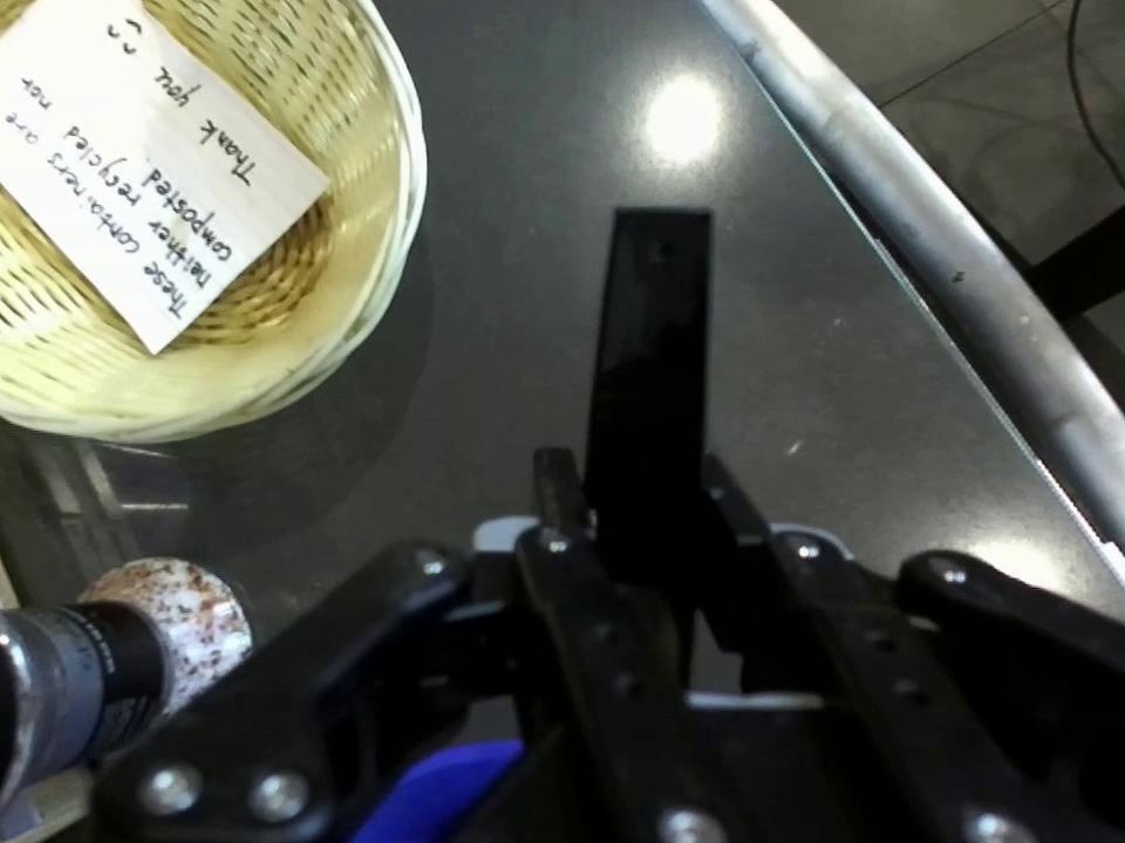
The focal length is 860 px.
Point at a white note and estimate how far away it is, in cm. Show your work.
Position in the image: (136, 156)
Opposite edges: (39, 225), (211, 72)
Size in the image = √((211 - 39)² + (225 - 72)²) = 230 px
Real size ≈ 7.5 cm
Depth = focal length · real size / size in the image = 860 · 7.5 / 230 = 28.0 cm
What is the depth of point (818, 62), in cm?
35.7
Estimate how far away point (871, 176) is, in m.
0.349
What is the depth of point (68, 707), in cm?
18.8
